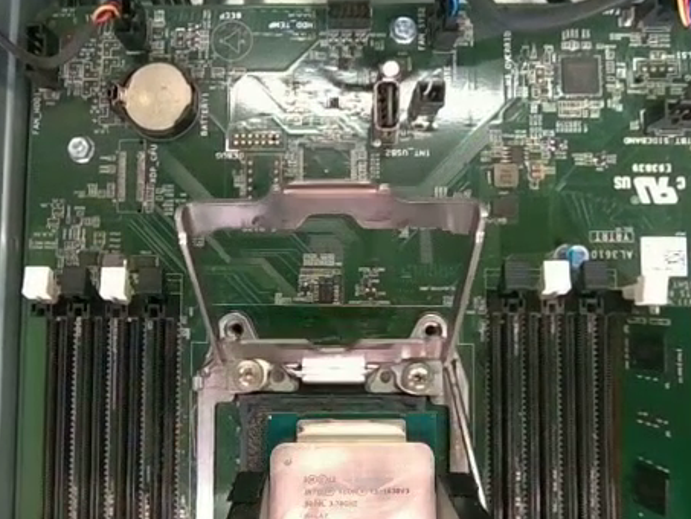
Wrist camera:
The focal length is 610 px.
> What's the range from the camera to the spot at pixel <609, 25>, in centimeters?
18.1 cm
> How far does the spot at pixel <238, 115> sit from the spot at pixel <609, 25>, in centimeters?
11.2 cm
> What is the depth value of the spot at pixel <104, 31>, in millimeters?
176 mm
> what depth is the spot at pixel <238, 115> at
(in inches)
6.9 in
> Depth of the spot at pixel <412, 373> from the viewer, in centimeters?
16.6 cm
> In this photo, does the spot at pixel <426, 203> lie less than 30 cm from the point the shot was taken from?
Yes
